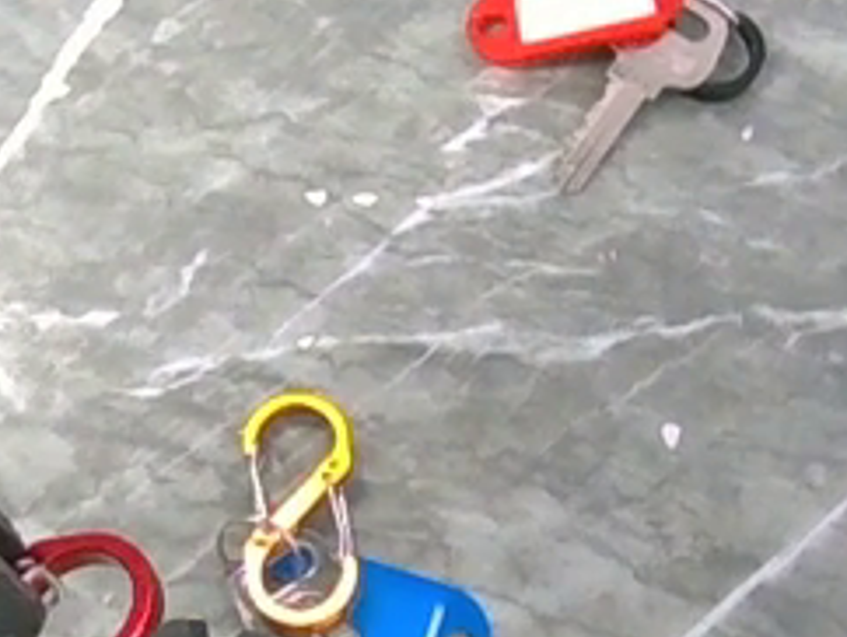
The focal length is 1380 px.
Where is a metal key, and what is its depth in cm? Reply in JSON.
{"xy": [680, 61], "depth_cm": 30.6}
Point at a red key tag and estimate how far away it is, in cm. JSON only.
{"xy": [617, 1], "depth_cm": 30.6}
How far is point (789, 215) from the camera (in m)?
0.30
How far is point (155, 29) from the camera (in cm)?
32.5
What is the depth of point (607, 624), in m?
0.28
